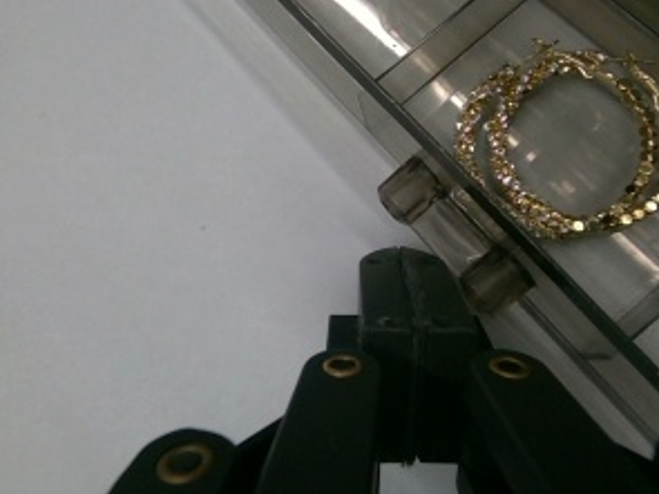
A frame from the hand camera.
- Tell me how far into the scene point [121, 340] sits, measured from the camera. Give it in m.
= 0.122
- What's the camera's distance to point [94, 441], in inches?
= 4.6
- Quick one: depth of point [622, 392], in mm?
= 85
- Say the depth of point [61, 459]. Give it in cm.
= 11.7
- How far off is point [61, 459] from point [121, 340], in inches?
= 1.2
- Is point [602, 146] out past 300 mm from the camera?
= no
